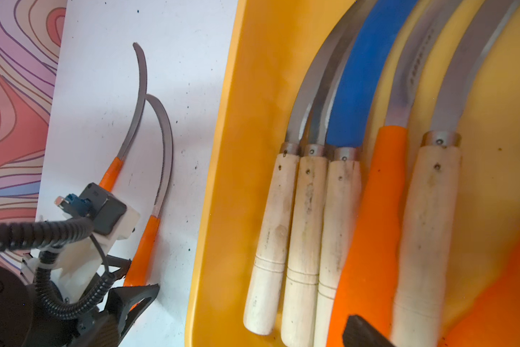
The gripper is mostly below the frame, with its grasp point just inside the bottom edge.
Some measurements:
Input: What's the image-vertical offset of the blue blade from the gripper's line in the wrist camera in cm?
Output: It's 11.6 centimeters up.
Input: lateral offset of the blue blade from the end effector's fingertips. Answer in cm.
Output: I'd say 10.5 centimeters right.
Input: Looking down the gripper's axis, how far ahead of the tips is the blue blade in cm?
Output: 13.6 centimeters or so.
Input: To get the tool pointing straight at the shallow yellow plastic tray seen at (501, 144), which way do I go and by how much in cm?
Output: That's 14.9 centimeters right and 5.1 centimeters up.
